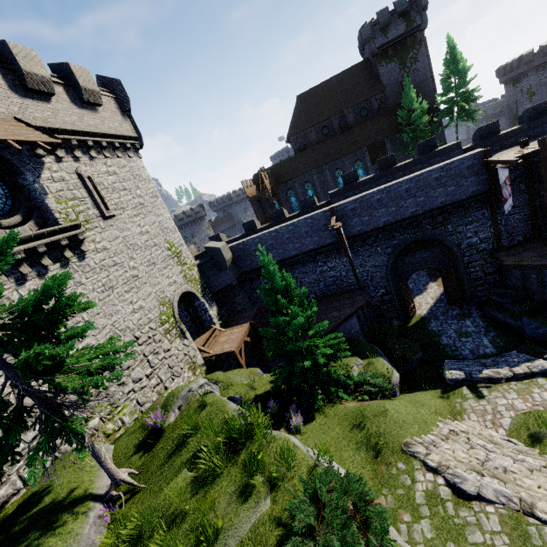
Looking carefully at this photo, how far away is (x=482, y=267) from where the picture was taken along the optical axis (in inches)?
810

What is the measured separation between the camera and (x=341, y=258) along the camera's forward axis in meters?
22.5

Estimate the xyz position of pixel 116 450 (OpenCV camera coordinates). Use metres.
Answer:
(-5.28, 5.96, 9.34)

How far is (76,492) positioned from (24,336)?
4.78m

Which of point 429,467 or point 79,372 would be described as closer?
point 79,372

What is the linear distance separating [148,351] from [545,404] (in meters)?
17.1

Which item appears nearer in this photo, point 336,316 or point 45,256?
point 45,256

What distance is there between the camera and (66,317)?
7.08 metres

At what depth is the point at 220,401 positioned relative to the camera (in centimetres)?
983

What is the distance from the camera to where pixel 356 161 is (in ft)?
137

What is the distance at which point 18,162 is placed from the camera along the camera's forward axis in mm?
11458

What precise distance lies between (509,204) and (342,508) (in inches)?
724

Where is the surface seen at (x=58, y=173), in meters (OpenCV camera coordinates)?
(-10.03, -4.66, 12.99)

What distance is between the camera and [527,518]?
6.62m

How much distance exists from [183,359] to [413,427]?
12.1 m

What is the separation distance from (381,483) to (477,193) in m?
18.3

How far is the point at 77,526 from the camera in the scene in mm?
6844

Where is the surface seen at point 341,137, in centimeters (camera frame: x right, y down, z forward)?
(1018, -2040, 4220)

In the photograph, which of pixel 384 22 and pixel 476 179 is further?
pixel 384 22

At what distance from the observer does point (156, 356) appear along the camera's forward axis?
47.9 ft

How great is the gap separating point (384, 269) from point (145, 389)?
720 inches

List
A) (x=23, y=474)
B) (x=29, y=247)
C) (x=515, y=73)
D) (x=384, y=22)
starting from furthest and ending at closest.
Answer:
1. (x=515, y=73)
2. (x=384, y=22)
3. (x=29, y=247)
4. (x=23, y=474)

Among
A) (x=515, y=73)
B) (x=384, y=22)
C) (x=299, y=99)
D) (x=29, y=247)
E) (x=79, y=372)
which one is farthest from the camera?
(x=515, y=73)
